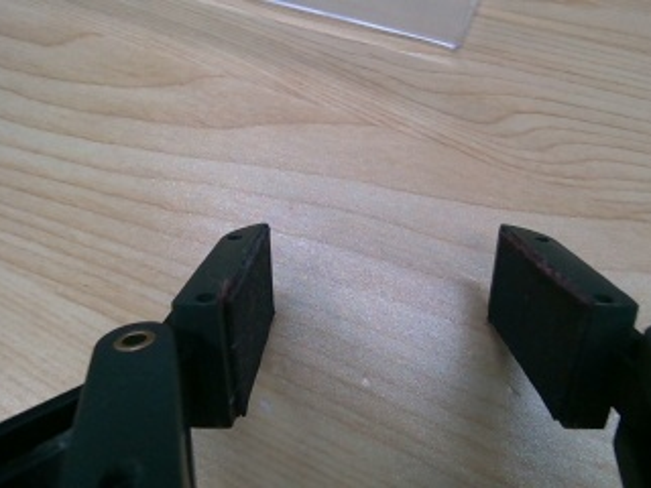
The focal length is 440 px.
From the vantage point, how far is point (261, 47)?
0.161 metres

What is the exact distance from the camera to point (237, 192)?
0.432 ft

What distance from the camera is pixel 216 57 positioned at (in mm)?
159

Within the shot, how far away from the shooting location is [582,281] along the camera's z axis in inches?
2.77

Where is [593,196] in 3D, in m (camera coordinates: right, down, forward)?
(0.080, -0.014, 0.128)

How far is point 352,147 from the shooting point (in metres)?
0.139

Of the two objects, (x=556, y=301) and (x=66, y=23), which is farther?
(x=66, y=23)

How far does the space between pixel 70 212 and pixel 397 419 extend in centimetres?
10.6

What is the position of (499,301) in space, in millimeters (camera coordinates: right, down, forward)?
(39, 13, 97)

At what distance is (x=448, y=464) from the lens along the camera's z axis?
3.80 inches

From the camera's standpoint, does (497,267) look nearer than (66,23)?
Yes

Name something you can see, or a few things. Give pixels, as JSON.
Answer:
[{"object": "clear ruler", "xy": [385, 23]}]

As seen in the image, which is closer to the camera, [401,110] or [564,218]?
[564,218]

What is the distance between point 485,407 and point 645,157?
98 mm

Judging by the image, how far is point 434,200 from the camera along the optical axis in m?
0.129

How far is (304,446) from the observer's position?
0.099 meters

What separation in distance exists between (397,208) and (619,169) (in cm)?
7.2

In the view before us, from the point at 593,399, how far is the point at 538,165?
84mm
